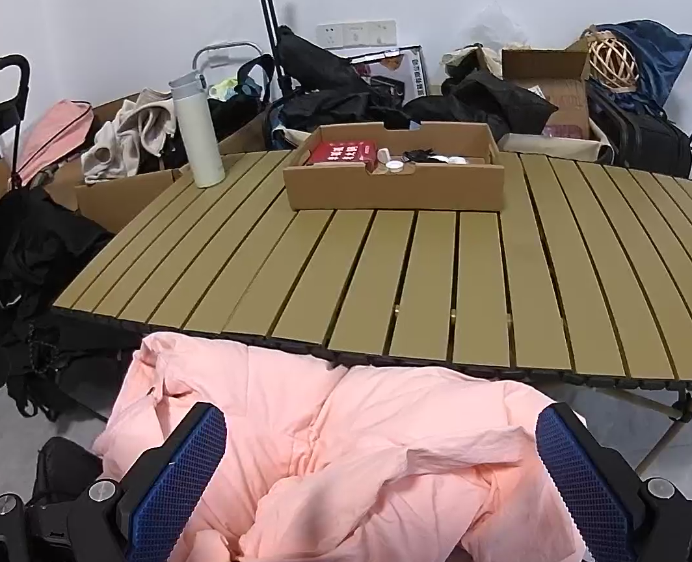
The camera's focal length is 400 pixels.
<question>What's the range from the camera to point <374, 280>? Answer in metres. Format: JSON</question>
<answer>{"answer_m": 0.446}</answer>
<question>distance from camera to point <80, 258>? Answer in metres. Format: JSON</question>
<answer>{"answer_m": 0.793}</answer>
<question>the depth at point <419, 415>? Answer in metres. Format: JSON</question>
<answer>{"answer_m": 0.277}</answer>
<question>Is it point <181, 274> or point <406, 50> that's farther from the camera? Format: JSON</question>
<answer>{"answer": "point <406, 50>"}</answer>
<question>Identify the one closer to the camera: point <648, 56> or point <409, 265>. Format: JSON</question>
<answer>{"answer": "point <409, 265>"}</answer>
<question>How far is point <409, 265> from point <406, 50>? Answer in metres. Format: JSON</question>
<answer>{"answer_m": 0.833}</answer>
